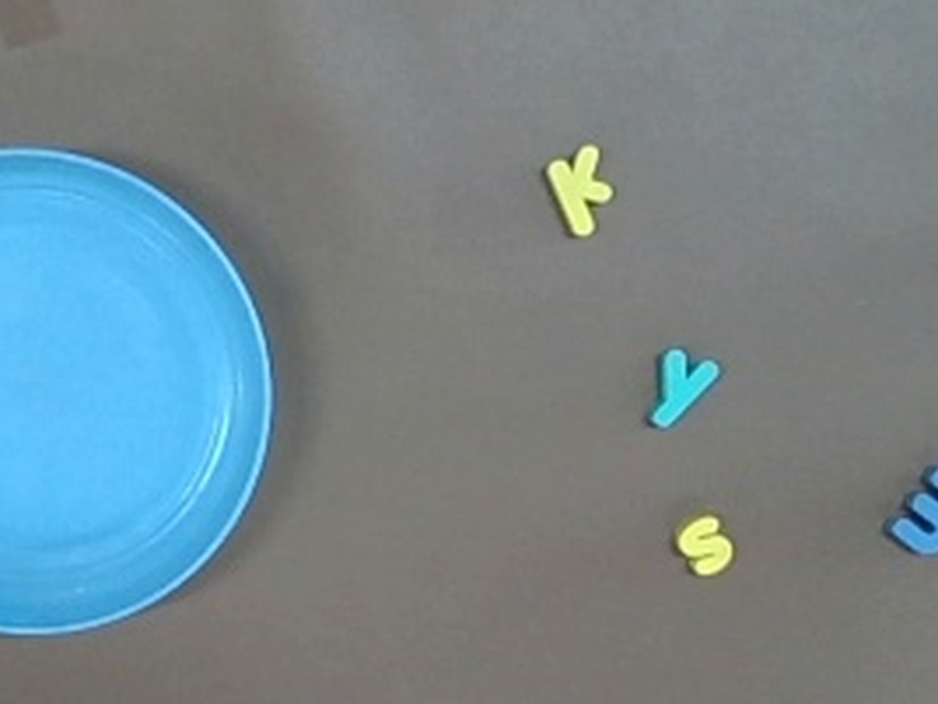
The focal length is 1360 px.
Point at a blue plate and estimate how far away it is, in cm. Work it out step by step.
Pixel: (26, 362)
Edges: (26, 152), (26, 632)
Apparent span = 632 - 152 = 480 px
Real span ≈ 19.6 cm
Depth = focal length * real span / apparent span = 1360 * 19.6 / 480 = 55.5 cm
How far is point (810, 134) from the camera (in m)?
0.566
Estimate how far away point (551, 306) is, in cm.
57.2
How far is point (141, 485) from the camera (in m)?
0.571
